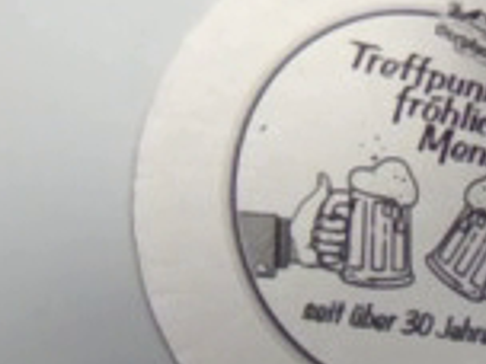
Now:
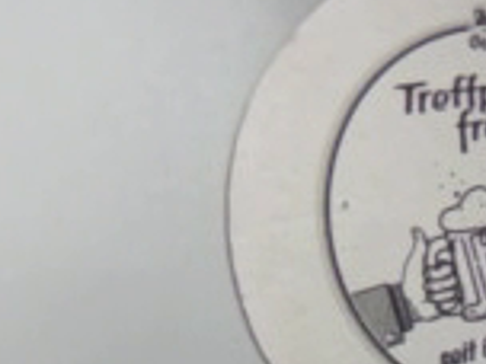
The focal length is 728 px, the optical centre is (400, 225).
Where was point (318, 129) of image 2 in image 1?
[221, 80]
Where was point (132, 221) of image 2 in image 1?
[34, 176]
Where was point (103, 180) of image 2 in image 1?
[7, 136]
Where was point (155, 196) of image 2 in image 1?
[56, 151]
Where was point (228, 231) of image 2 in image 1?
[128, 184]
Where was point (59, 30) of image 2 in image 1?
out of view
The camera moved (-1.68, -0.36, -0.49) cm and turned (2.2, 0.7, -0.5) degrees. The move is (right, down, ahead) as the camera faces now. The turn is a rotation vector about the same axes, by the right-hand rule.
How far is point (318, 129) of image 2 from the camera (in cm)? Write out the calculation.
Same point in image 1: (221, 80)
Lens distortion: too large to triangulate
Estimated depth ≈ 12.1 cm
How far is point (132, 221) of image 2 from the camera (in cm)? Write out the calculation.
Same point in image 1: (34, 176)
Lens distortion: too large to triangulate
Estimated depth ≈ 10.8 cm
